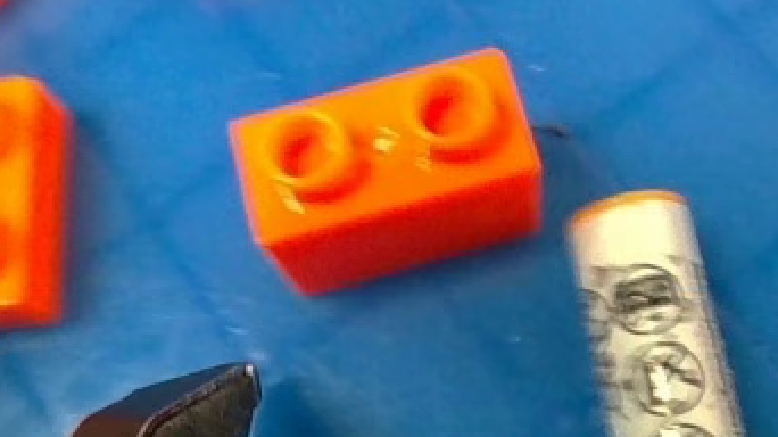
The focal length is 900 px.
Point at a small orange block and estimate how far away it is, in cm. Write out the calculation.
Location: (383, 162)
Endpoints: (248, 213), (531, 135)
Size in pixels = √((531 - 248)² + (213 - 135)²) = 294 px
Physical size ≈ 3.3 cm
Distance from the camera = focal length · physical size / size in pixels = 900 · 3.3 / 294 = 10.1 cm
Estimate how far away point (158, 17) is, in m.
0.129
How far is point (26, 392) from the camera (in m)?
0.114
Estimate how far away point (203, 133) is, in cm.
12.4
